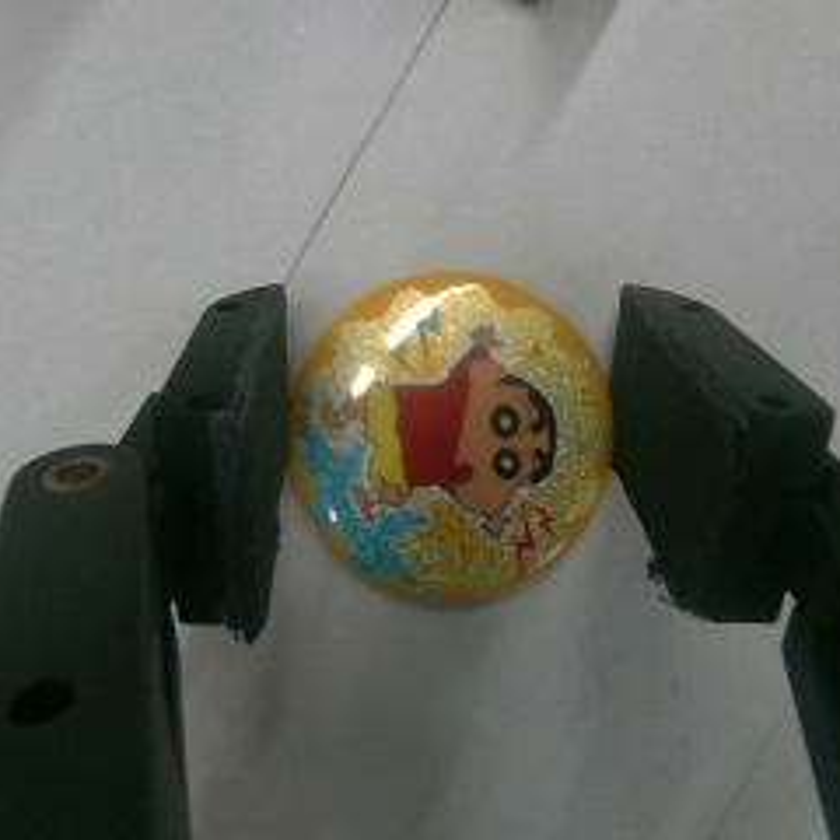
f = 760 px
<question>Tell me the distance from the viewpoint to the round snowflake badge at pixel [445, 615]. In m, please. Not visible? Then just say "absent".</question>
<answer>absent</answer>
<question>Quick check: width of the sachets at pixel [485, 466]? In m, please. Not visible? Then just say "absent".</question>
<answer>absent</answer>
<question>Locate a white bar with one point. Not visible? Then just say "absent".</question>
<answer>absent</answer>
